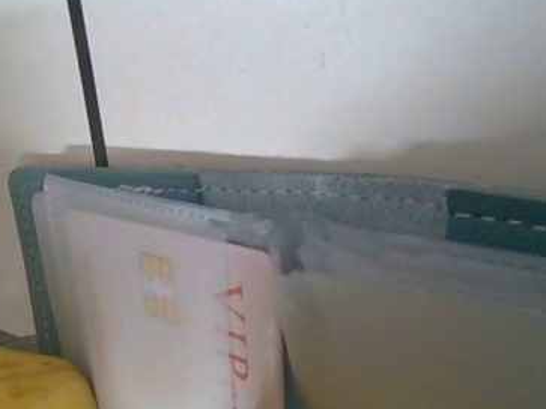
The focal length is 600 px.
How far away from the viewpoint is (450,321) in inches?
2.75

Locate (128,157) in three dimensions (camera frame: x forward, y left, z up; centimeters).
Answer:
(10.9, 2.6, 0.8)

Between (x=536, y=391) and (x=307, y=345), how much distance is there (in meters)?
0.031

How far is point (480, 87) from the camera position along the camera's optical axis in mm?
69

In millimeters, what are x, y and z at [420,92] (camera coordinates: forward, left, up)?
(73, -18, 13)

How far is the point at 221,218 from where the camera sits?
0.088 meters

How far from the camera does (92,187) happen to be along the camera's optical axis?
10.8 centimetres

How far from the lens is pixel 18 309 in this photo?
150mm

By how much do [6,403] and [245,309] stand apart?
5.3 centimetres

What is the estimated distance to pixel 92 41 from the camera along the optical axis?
0.107 m

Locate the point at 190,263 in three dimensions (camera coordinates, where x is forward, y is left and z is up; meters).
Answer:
(0.093, 0.013, -0.009)

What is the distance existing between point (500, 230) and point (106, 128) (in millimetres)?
74

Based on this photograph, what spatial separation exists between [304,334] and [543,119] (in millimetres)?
41

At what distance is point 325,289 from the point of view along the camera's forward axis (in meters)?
0.080

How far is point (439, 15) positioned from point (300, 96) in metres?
0.022

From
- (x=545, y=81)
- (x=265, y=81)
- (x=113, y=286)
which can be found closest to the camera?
(x=545, y=81)

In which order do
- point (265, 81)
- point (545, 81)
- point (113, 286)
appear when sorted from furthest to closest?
1. point (113, 286)
2. point (265, 81)
3. point (545, 81)

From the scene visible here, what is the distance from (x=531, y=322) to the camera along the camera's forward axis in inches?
2.52

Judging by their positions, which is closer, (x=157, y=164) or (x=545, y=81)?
(x=545, y=81)

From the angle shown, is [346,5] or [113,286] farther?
[113,286]

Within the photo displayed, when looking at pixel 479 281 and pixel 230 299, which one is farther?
pixel 230 299

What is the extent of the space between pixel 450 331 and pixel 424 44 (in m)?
0.034

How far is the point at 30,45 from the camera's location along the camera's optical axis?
0.389 feet
